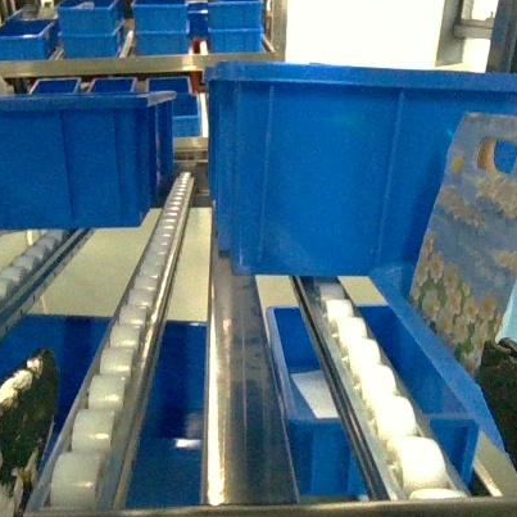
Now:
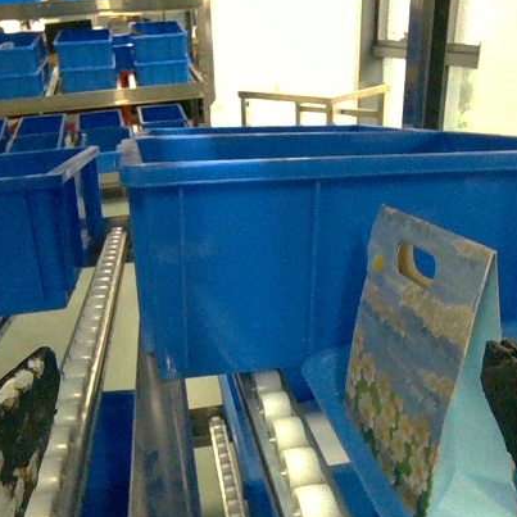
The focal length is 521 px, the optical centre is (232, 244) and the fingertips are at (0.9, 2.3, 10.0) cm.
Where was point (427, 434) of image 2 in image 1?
[494, 307]
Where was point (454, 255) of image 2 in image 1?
out of view
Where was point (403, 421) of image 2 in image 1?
[469, 304]
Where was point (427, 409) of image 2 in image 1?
[496, 285]
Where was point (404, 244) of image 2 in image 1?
[486, 141]
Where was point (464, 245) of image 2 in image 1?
out of view
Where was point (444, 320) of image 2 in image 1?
out of view
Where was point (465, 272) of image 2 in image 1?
out of view
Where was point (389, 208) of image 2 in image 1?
[473, 113]
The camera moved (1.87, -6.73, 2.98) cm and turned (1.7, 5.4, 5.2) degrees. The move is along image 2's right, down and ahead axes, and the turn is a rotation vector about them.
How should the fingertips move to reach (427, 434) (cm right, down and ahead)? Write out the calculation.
Match in image 1: (494, 307)
Lens distortion: small
With the camera's turn undone = (494, 307) rotated by (-1.7, -5.4, -5.2) degrees = (441, 299)
Disparity in y = 299 − 434 = -135 px
Pixels from centre = 299 − 244 = 55 px
Depth = (focal length × move down − pixels from centre × move ahead) ÷ disparity = (521 × (-6.73) − 55 × 2.98) ÷ (-135) = (-3506.33 − 163.9) ÷ (-135) = -3670.23 ÷ (-135) = 27.2 cm
Right of the camera = (x − centre x) × depth ÷ focal length = (427 − 232) × 27.2 ÷ 521 = 10.2 cm
Down from the camera = (y − centre y) × depth ÷ focal length = (434 − 244) × 27.2 ÷ 521 = 9.9 cm
Offset = (right, down, depth) − fingertips = (10.2, 9.9, 27.2) − (0.9, 2.3, 10.0) = (9.3, 7.6, 17.2) cm
Would closing now pinch that exact spot? no
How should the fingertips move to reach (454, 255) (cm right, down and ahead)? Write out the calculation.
Match in image 1: out of view, so can't triangulate
Estimated depth ≈ 25.7 cm
Right of the camera = (x − centre x) × depth ÷ focal length = (454 − 232) × 25.7 ÷ 521 = 11.0 cm
Down from the camera = (y − centre y) × depth ÷ focal length = (255 − 244) × 25.7 ÷ 521 = 0.5 cm
Offset = (right, down, depth) − fingertips = (11.0, 0.5, 25.7) − (0.9, 2.3, 10.0) = (10.1, -1.8, 15.7) cm
Would closing now pinch that exact spot? no
